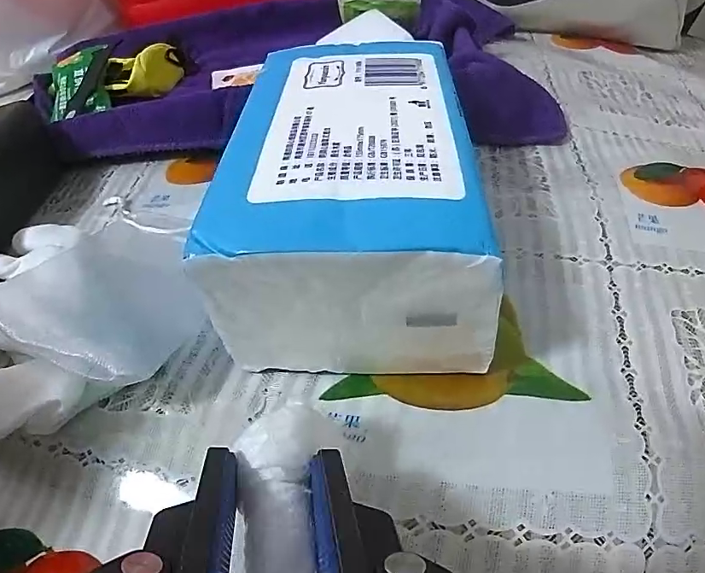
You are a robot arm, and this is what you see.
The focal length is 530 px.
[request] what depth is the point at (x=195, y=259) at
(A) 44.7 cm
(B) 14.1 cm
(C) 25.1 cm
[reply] (B) 14.1 cm
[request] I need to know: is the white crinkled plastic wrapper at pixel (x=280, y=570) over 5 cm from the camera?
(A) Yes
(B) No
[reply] (A) Yes
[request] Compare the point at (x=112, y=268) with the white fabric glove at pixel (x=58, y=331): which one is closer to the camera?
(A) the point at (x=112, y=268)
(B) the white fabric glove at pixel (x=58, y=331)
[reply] (B) the white fabric glove at pixel (x=58, y=331)
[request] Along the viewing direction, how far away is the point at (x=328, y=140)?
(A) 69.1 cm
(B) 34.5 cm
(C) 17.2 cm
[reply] (C) 17.2 cm
